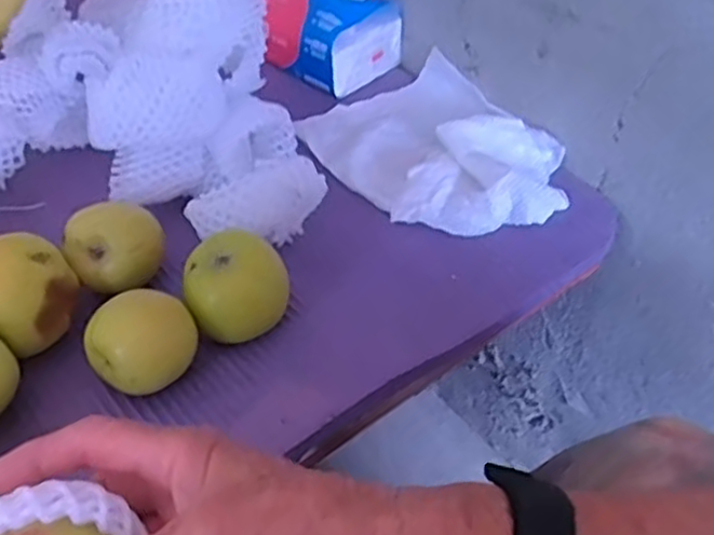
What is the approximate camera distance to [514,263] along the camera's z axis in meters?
0.50

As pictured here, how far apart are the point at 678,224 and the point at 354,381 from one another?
0.27 m

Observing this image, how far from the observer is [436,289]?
48.4 centimetres

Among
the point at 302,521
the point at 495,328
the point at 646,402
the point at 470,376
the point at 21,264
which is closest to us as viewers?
the point at 302,521

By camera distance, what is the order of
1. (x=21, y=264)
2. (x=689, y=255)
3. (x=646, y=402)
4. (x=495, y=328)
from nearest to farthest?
(x=21, y=264) < (x=495, y=328) < (x=689, y=255) < (x=646, y=402)

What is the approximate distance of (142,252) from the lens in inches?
18.08

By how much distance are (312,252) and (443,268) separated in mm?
90

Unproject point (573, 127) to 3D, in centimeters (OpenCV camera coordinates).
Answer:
(16.4, -10.6, 55.6)

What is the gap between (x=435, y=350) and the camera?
0.45 m

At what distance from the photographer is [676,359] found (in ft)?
1.90

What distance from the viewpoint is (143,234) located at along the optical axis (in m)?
0.46

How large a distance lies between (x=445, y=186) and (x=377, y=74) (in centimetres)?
16.8

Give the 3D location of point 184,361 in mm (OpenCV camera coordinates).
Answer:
(-98, 54, 418)

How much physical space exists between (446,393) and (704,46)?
548 mm

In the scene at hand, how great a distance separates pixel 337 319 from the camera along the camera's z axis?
466 millimetres

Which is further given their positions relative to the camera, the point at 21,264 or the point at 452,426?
the point at 452,426

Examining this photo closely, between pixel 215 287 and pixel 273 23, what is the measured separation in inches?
12.39

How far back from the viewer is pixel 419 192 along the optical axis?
53.8cm

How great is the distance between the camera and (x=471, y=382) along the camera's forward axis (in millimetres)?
841

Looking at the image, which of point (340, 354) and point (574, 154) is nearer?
point (340, 354)

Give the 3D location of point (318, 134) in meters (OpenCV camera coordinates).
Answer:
(-0.032, -0.109, 0.601)

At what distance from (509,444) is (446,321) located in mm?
435

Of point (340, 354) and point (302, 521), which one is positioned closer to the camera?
point (302, 521)
